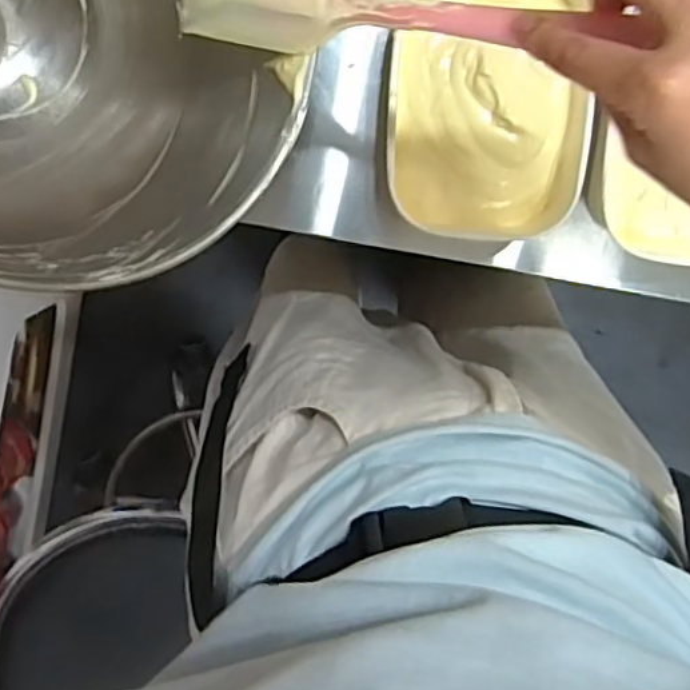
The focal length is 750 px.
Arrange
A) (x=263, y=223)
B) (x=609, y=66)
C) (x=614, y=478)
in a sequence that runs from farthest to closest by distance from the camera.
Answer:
(x=263, y=223)
(x=614, y=478)
(x=609, y=66)

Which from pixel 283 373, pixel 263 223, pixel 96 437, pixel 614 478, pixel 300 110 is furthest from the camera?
pixel 96 437

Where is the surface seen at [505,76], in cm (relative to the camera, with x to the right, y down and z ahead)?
(9.4, -15.8, 43.1)

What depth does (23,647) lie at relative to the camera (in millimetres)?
857

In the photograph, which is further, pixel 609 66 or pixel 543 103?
pixel 543 103

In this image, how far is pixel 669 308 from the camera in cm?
141.0

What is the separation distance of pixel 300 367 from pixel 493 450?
0.147m

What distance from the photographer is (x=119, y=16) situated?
44.8cm

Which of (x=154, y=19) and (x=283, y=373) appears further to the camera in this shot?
(x=283, y=373)

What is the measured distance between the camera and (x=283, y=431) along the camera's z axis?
46.2 cm

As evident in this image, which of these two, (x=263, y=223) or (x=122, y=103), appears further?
(x=263, y=223)

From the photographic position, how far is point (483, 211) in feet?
1.546

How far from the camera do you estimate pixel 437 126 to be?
0.449 meters

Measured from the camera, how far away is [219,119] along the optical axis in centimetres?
40.1

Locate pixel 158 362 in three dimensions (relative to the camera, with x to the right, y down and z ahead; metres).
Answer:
(-0.360, 0.030, 1.464)

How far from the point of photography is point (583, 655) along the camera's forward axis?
26.5 centimetres

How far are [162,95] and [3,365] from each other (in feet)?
2.204

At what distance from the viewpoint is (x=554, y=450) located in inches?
15.78

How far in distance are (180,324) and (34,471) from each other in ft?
1.214

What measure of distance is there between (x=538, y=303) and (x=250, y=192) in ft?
1.485

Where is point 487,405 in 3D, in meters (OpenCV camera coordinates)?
(0.079, 0.032, 0.423)

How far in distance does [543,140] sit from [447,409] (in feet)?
0.577

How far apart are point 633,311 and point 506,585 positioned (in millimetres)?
1192
